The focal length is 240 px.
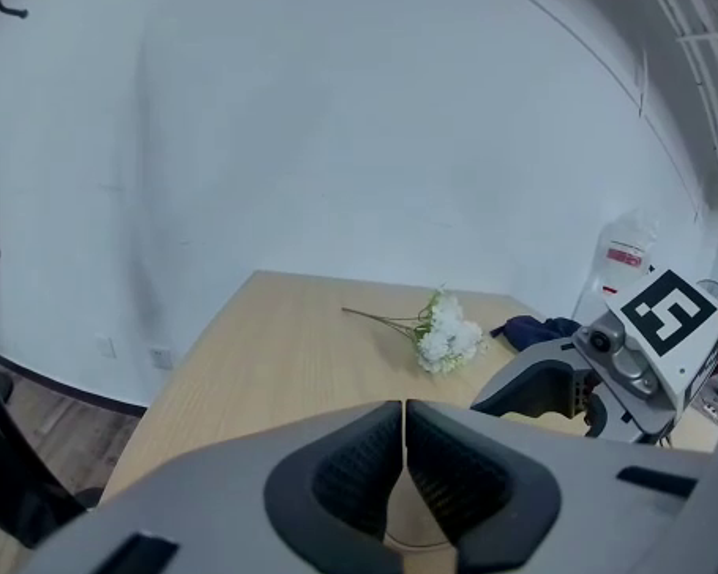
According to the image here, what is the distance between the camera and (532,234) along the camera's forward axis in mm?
893

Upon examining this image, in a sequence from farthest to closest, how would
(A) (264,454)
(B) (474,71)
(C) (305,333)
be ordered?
(B) (474,71) → (C) (305,333) → (A) (264,454)

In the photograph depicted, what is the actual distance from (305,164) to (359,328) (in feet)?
1.754

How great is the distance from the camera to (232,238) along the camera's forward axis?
0.740m

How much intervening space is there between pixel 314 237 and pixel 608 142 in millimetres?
1687

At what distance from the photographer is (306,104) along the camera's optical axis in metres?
0.638

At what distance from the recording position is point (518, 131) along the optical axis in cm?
73.3

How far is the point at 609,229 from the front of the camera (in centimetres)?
91.9

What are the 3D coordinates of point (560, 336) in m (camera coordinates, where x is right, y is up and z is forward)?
(0.447, -0.116, 0.411)

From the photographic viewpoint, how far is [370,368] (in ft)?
1.222

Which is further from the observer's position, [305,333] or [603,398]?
[305,333]

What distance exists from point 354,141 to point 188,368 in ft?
2.380

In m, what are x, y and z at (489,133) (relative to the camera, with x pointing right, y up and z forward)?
(0.479, 0.600, 0.728)

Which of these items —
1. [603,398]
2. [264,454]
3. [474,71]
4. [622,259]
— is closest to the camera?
[264,454]

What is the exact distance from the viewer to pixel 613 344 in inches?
4.24

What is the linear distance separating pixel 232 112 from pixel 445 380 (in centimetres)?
90.7

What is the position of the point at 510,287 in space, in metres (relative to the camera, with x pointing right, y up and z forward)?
(0.698, -0.005, 0.964)

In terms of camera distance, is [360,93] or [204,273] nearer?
[360,93]

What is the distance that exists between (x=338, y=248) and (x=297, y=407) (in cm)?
58.5

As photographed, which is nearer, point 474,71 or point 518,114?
point 474,71

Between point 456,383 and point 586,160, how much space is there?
1381 mm

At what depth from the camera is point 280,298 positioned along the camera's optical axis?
1.910 feet

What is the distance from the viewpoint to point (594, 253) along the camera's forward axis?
100.5 cm
